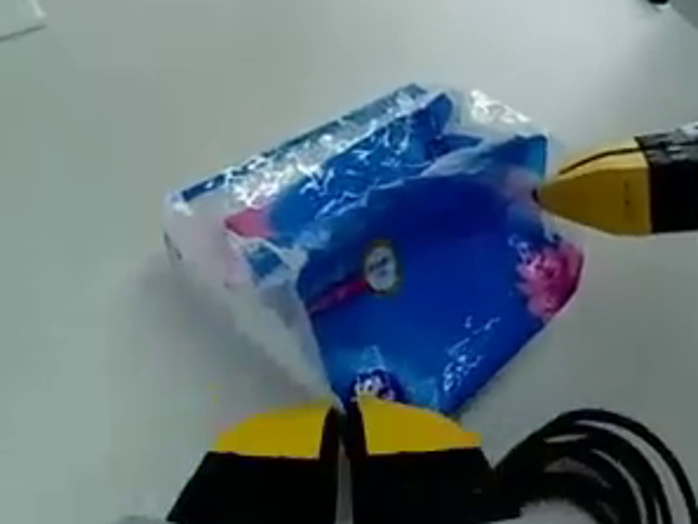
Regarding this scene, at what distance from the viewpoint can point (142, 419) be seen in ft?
0.45

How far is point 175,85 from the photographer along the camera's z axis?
0.22m

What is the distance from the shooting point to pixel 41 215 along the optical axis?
0.526 ft

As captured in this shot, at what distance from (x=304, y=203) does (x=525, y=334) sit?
0.274ft

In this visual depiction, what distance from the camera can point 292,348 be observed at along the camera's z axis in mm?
130

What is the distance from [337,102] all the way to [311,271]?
0.15 meters

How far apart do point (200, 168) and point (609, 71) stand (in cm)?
46.8

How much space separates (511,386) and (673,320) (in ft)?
0.47

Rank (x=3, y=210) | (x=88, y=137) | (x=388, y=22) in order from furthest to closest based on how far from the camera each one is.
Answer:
1. (x=388, y=22)
2. (x=88, y=137)
3. (x=3, y=210)

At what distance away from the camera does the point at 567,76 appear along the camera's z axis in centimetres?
40.2

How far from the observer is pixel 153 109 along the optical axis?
20.9 cm

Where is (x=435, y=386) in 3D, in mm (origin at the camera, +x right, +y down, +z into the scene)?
(24, 36, 137)

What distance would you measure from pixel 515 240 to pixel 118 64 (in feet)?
0.67

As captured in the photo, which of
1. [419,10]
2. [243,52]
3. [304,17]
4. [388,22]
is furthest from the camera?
[419,10]

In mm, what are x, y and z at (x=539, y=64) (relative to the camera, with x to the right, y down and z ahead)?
(171, -170, 392)

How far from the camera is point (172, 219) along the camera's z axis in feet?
0.46

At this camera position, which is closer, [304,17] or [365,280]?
[365,280]

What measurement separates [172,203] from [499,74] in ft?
0.97

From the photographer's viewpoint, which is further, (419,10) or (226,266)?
(419,10)

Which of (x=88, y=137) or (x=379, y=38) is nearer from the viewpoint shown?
(x=88, y=137)

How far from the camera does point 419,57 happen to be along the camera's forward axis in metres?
0.32

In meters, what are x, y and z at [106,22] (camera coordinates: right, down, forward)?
(-0.138, -0.130, 0.231)

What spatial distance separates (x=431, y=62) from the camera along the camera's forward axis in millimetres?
319
